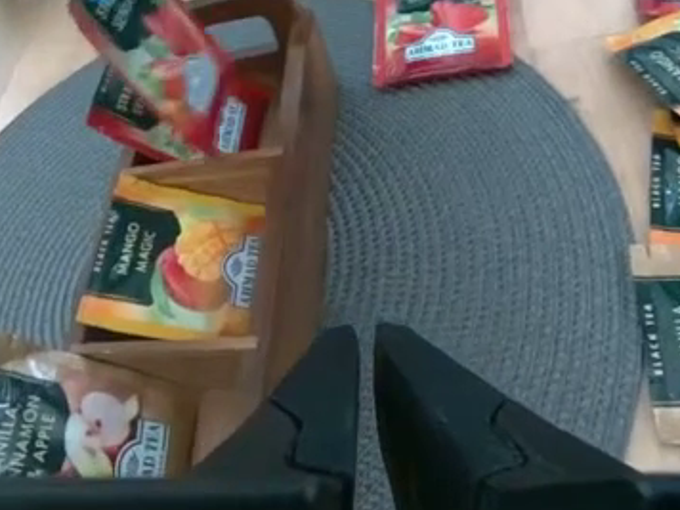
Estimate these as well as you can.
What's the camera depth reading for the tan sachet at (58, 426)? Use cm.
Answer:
19.3 centimetres
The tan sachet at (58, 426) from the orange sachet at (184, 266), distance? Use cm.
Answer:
7.3 centimetres
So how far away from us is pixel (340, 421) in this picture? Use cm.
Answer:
7.0 centimetres
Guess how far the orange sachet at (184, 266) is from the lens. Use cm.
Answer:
23.6 centimetres
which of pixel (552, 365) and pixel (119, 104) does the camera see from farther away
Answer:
pixel (119, 104)
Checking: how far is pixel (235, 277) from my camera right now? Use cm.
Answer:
23.9 centimetres
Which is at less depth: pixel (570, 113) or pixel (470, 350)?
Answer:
pixel (470, 350)
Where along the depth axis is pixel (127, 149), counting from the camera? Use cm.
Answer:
25.7 centimetres
